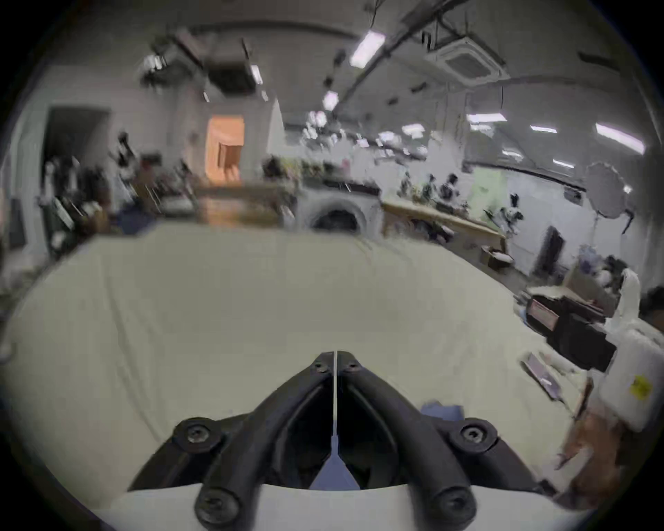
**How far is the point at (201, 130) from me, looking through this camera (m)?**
4.15

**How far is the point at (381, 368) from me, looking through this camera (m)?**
0.30

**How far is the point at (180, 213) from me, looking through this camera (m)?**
2.77

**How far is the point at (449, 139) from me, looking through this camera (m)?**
4.96

